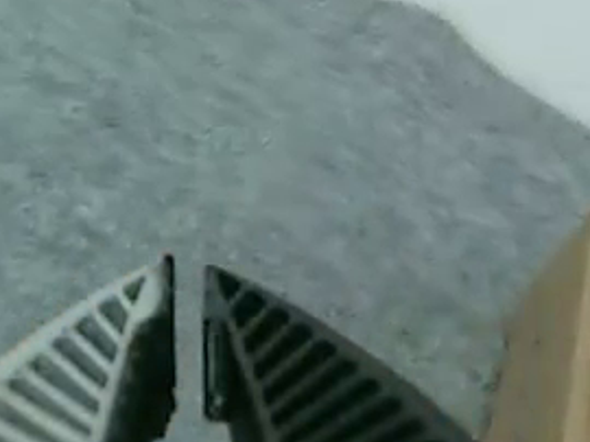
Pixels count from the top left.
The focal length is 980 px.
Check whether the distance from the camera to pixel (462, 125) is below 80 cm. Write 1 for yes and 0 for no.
1
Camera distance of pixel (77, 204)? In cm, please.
Roughly 28.1 cm.
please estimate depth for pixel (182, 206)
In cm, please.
Roughly 29.8 cm.
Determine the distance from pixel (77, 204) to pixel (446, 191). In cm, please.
Roughly 14.4 cm.
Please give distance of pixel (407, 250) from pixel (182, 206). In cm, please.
Roughly 8.1 cm.
